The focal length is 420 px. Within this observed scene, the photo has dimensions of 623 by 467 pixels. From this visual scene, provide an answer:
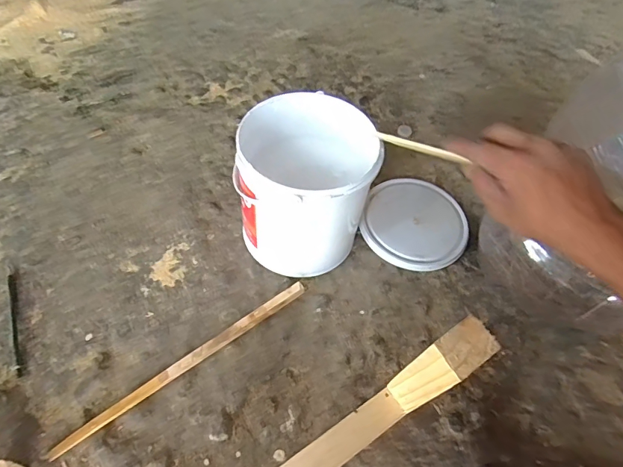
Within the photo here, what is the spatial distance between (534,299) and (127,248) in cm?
57.6

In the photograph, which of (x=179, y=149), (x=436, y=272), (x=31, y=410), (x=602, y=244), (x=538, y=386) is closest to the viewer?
(x=602, y=244)

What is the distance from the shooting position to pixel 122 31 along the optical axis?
2.948ft

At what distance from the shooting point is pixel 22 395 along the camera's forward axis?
50.7cm

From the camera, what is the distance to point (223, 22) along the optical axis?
94.5 centimetres

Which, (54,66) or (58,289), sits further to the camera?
(54,66)

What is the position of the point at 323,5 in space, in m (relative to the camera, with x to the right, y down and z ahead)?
(0.030, -0.555, 1.027)

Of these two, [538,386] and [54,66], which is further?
[54,66]

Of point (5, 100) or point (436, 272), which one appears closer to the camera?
point (436, 272)

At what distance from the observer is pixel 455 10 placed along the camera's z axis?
1075 mm

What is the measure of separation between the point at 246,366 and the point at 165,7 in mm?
843

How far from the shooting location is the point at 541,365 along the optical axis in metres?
0.580

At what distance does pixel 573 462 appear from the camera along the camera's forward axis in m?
0.510

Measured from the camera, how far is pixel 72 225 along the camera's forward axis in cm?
63.9

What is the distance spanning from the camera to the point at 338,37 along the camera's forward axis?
3.169 feet

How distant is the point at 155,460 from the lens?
481mm

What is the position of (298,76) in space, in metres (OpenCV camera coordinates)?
(-0.027, -0.327, 0.879)

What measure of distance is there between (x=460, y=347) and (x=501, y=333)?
288 millimetres

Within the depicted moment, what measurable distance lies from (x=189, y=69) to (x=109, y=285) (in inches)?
19.24

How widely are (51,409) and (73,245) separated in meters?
0.232

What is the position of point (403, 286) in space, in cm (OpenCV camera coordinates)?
(13.6, 7.8, 62.6)

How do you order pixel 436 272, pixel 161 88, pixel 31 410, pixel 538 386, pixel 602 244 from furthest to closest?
pixel 161 88 > pixel 436 272 > pixel 538 386 > pixel 31 410 > pixel 602 244

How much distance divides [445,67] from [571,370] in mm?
666
